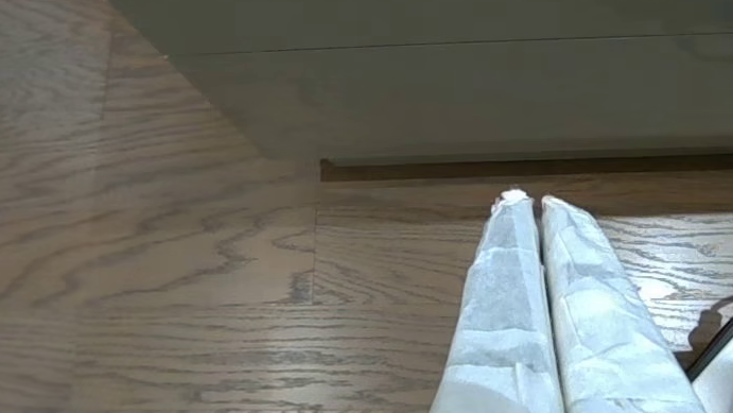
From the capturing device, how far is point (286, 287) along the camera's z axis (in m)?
0.910

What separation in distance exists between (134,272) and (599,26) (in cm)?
67.8

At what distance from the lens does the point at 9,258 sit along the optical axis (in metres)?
1.002

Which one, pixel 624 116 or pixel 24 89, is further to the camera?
pixel 24 89

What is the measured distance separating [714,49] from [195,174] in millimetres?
674

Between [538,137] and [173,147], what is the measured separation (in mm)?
507

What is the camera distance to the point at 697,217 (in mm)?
829

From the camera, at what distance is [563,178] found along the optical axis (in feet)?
2.873

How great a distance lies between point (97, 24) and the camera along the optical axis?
1.088 metres

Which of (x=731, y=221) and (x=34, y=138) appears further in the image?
(x=34, y=138)

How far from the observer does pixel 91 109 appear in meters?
1.046

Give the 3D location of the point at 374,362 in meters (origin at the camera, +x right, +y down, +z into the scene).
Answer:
(0.014, 0.194, 0.859)

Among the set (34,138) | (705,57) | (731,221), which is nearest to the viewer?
(705,57)

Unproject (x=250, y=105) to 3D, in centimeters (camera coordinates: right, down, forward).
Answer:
(-11.2, -10.1, 73.7)

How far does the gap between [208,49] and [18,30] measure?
24.46 inches

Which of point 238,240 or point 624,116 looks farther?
point 238,240

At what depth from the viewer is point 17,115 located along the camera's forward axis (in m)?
1.068

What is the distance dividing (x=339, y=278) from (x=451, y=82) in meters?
0.340

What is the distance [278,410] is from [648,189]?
544 millimetres

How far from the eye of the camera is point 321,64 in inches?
25.08

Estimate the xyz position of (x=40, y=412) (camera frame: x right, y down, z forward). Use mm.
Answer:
(-405, 262, 929)

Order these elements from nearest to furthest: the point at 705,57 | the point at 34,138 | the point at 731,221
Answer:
1. the point at 705,57
2. the point at 731,221
3. the point at 34,138

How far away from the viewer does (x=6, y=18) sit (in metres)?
1.122
